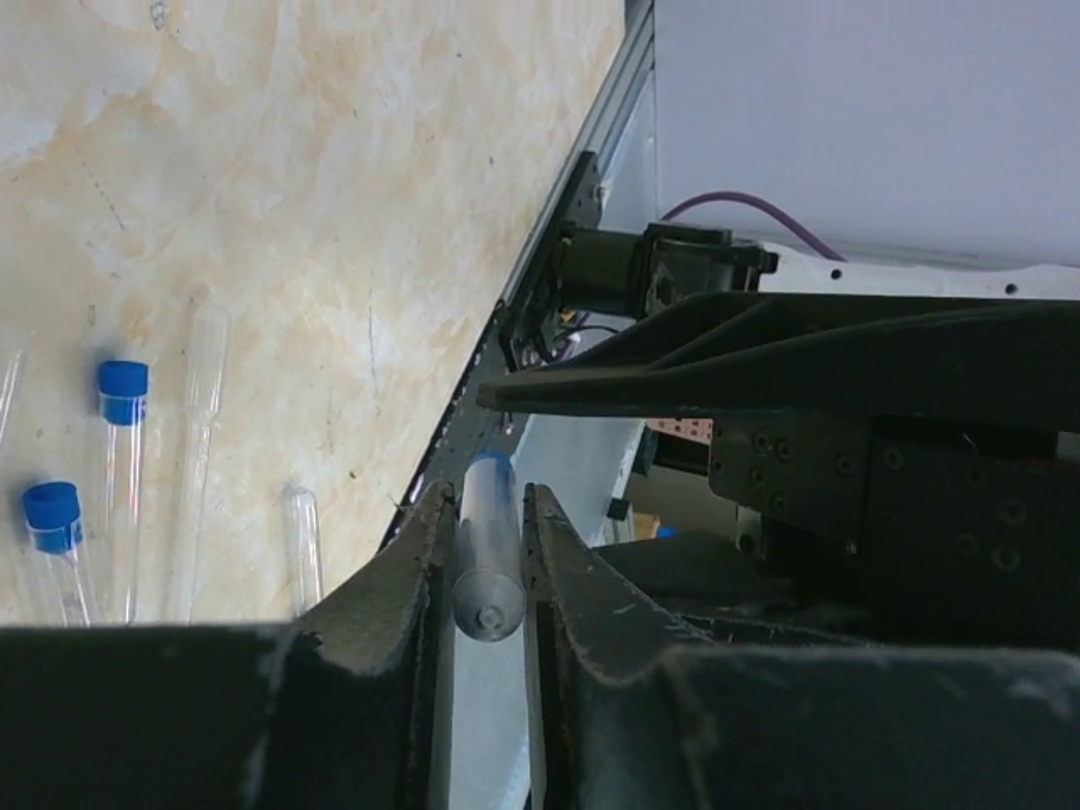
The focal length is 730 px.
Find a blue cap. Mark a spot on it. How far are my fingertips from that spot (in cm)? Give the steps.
Where the fingertips would meet: pixel (491, 500), depth: about 14.9 cm
Blue cap: pixel (124, 375), depth: about 20.7 cm
Ahead = object depth - fingertip depth = 20.7 - 14.9 = 5.8 cm
Right of the fingertips: about -10.5 cm
Down from the fingertips: about -2.8 cm
Straight-line distance = sqrt(ahead^2 + right^2 + down^2) = sqrt(5.8^2 + (-10.5)^2 + (-2.8)^2) = 12.3 cm
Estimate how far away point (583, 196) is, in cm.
57.2
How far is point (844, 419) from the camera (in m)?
0.176
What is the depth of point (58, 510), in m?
0.193
